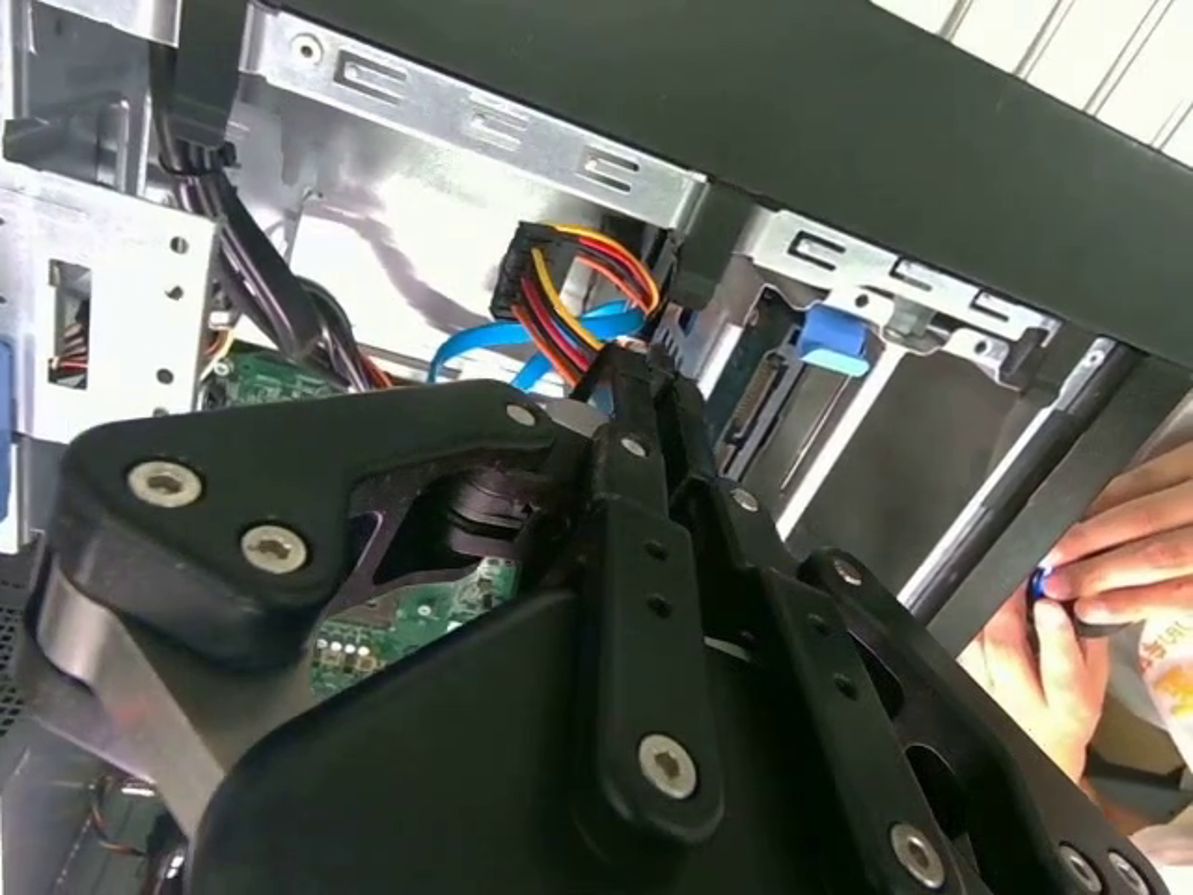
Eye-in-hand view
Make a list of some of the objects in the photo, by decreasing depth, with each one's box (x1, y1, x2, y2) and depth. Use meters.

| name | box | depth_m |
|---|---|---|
| green circuit board | [311, 558, 516, 697] | 0.402 |
| green circuit board | [214, 351, 341, 406] | 0.315 |
| black cable bundle | [151, 45, 386, 392] | 0.198 |

